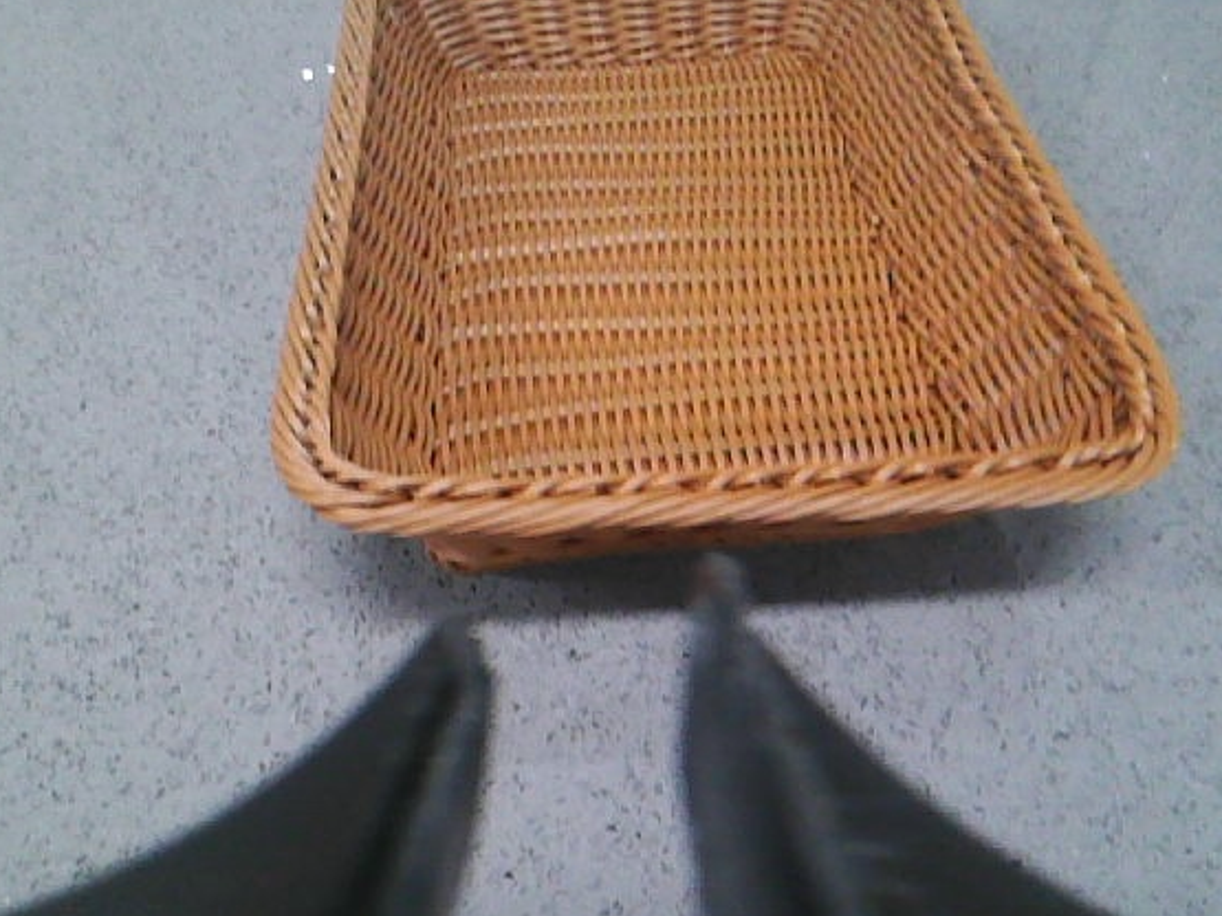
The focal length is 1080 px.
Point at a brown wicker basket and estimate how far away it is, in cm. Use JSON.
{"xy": [714, 260], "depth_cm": 41.3}
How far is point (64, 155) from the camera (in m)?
0.48
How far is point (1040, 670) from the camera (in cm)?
31.0
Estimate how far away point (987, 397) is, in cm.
34.6
